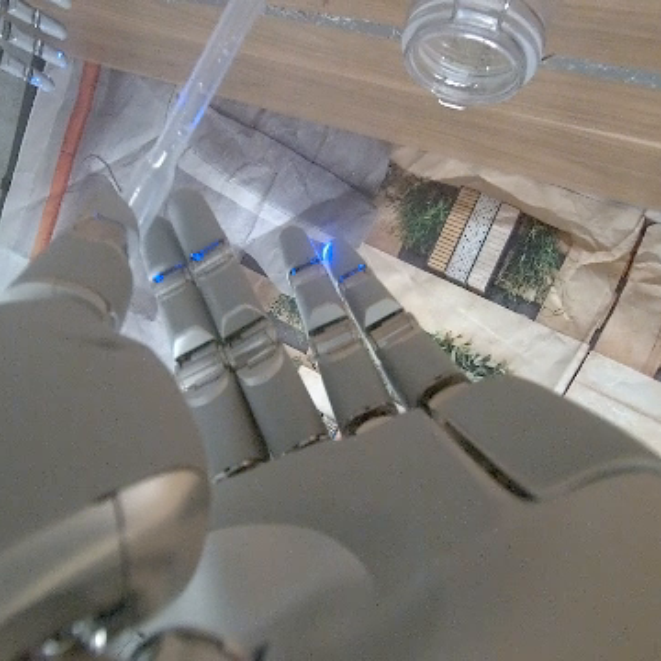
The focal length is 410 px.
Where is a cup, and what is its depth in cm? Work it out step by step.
Location: (476, 43)
Opposite edges: (403, 55), (542, 55)
Size in pixels = 542 - 403 = 139 px
True size ≈ 7.3 cm
Depth = focal length × true size / size in pixels = 410 × 7.3 / 139 = 21.5 cm
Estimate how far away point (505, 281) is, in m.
0.581
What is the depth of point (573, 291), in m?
0.553
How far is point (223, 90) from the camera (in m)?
0.686
